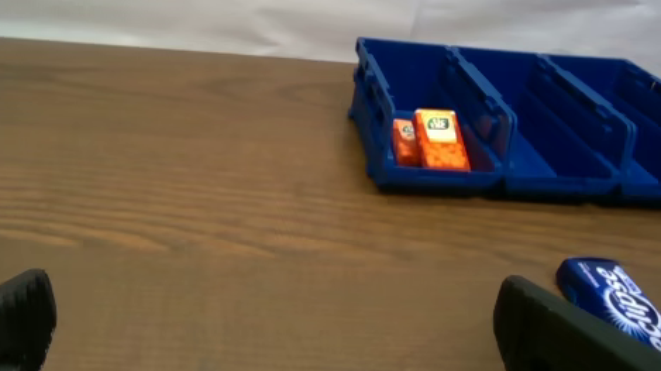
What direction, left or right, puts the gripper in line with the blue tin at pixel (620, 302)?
Looks like right.
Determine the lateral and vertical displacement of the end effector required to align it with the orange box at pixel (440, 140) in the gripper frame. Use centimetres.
You'd move 13.1 centimetres right and 10.4 centimetres down.
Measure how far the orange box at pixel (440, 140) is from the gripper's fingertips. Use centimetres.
Around 32.8 centimetres, I'd say.
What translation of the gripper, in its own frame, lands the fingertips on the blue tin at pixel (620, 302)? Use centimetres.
Go 21.1 centimetres right, 14.4 centimetres down and 14.6 centimetres forward.
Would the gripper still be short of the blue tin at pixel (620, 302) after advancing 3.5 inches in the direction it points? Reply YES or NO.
YES
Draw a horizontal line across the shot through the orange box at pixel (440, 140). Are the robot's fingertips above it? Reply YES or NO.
NO.
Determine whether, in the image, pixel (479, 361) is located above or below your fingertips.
In the image, pixel (479, 361) is below the fingertips.
